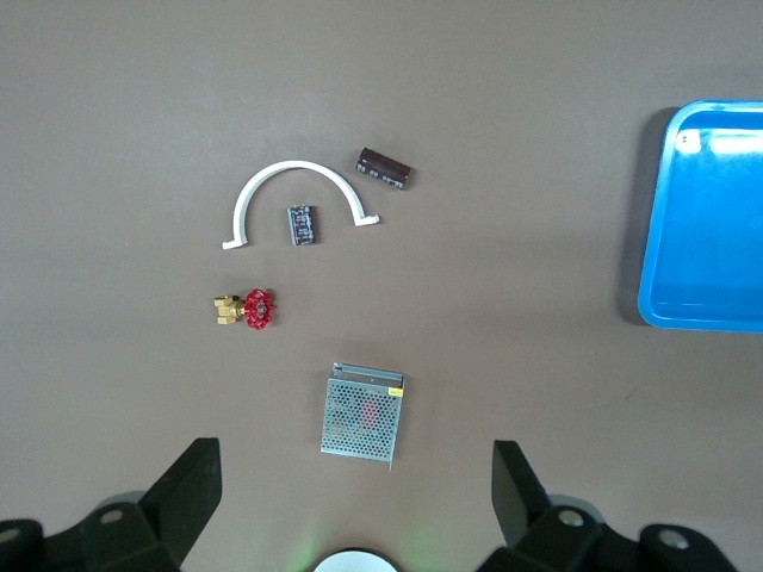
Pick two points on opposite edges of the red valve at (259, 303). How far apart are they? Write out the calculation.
Actual size ~ 4.9 cm
Edge pixels: (254, 327), (262, 290)
Size in pixels = sqrt((262 - 254)**2 + (327 - 290)**2) = 38 px
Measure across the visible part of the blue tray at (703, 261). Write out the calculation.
Actual size ~ 26.3 cm
Edge pixels: (700, 101), (700, 329)
Size in pixels = 329 - 101 = 228 px
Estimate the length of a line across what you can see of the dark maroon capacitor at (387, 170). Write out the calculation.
Actual size ~ 6.2 cm
Edge pixels: (359, 157), (406, 179)
Size in pixels = sqrt((406 - 359)**2 + (179 - 157)**2) = 52 px
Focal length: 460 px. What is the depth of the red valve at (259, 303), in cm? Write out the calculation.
Distance from the camera = focal length * actual size / size in pixels = 460 * 4.9 / 38 = 59.3 cm
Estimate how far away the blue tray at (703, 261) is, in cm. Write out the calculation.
Distance from the camera = focal length * actual size / size in pixels = 460 * 26.3 / 228 = 53.1 cm
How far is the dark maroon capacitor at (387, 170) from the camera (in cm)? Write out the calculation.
Distance from the camera = focal length * actual size / size in pixels = 460 * 6.2 / 52 = 54.8 cm
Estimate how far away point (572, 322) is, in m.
0.601
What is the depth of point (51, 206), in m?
0.610
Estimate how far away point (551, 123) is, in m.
0.548
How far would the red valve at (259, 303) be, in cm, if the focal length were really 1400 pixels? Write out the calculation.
Distance from the camera = focal length * actual size / size in pixels = 1400 * 4.9 / 38 = 180.5 cm
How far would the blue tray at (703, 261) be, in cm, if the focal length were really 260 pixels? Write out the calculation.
Distance from the camera = focal length * actual size / size in pixels = 260 * 26.3 / 228 = 30.0 cm
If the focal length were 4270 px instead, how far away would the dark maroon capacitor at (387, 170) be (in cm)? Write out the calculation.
Distance from the camera = focal length * actual size / size in pixels = 4270 * 6.2 / 52 = 509.1 cm
